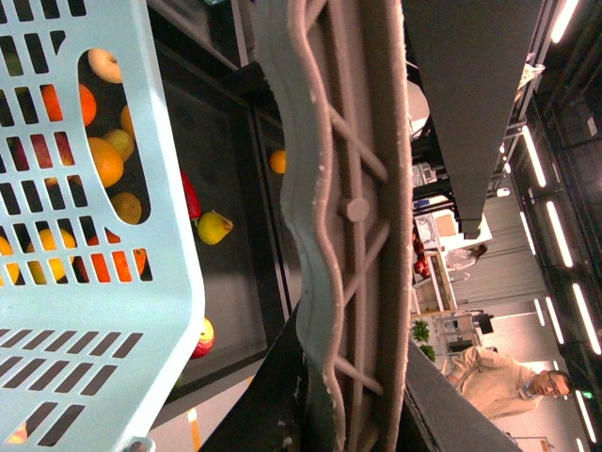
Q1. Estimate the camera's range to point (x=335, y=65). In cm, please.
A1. That's 6.2 cm.

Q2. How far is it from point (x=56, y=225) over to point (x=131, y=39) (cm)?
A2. Somewhere around 13.5 cm.

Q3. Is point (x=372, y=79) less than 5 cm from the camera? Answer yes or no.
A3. No.

